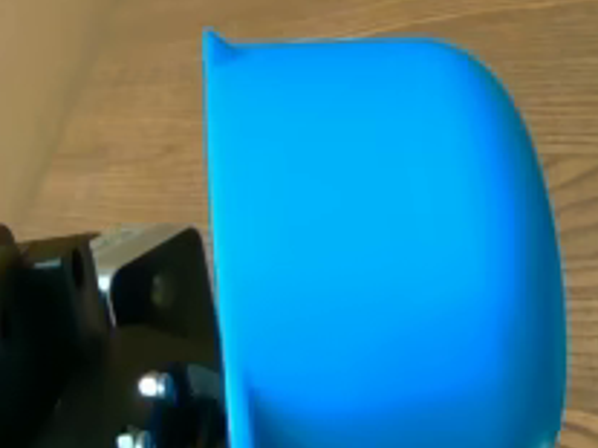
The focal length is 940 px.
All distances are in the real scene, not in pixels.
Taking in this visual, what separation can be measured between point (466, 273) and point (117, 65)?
0.791m

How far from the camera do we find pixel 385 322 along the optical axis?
108 mm

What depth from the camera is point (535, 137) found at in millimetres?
467

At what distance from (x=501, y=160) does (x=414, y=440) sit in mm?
36

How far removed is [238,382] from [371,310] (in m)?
0.017

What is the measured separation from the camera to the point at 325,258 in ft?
0.356

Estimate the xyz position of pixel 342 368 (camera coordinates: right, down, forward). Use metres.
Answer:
(0.005, 0.016, 0.107)

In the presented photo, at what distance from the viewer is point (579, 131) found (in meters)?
0.449

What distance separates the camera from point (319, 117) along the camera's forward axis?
0.380 ft

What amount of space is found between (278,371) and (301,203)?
0.019 m

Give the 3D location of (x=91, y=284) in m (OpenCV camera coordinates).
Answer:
(-0.039, 0.012, 0.183)

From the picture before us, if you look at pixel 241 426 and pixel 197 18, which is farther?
pixel 197 18

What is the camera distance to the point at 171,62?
2.586 ft

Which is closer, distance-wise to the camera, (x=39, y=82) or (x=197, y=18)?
(x=197, y=18)

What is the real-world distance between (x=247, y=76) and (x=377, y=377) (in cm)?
4.2

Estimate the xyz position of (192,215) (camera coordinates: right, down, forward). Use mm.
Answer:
(-74, -7, 676)

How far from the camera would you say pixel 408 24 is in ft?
1.893

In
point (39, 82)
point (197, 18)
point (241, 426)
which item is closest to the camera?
point (241, 426)

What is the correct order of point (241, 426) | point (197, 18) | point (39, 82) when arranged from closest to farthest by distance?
point (241, 426) < point (197, 18) < point (39, 82)

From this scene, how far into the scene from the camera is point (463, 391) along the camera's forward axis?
110mm

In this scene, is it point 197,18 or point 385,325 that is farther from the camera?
point 197,18

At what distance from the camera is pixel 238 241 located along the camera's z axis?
0.108m

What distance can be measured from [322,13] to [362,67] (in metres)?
0.544
